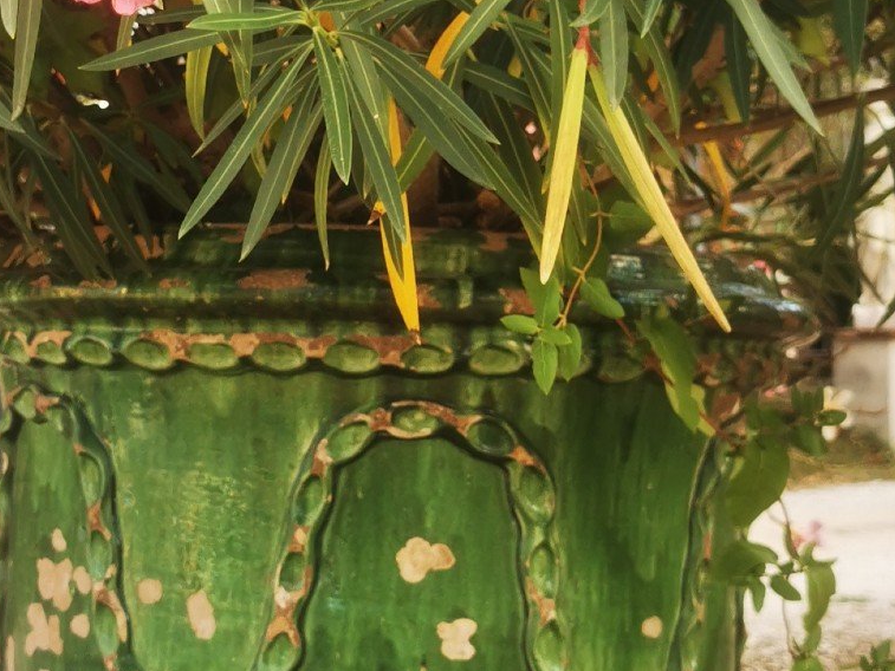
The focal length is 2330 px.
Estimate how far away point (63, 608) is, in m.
1.727
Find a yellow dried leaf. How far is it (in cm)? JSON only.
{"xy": [655, 200], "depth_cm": 131.7}
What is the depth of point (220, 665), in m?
1.646
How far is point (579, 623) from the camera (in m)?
1.673
